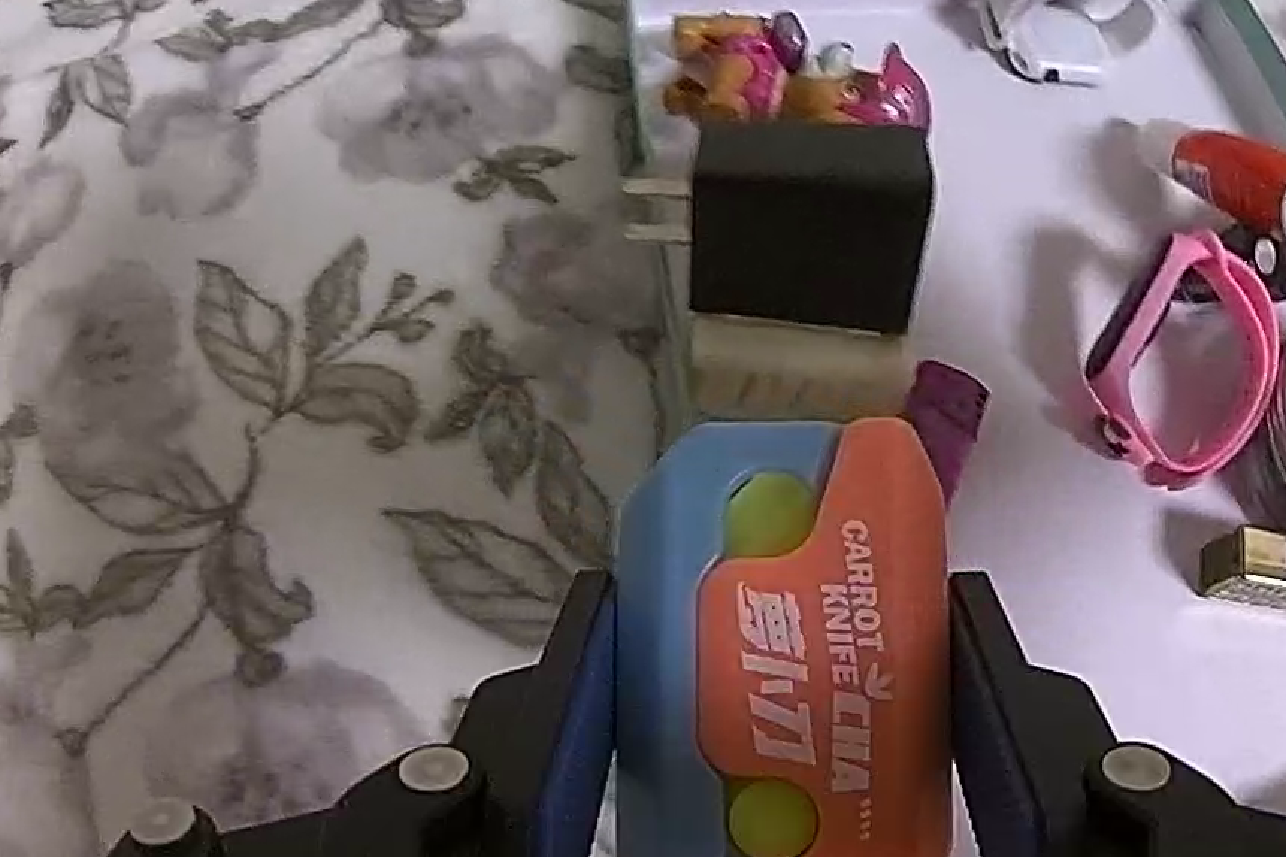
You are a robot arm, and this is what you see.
How wide does the black box at (805, 230) measure? Answer in a sentence. It's about 4.9 centimetres across.
which one closer to camera, the black box at (805, 230) or the floral blanket at (124, 324)? Tell me briefly. Going with the black box.
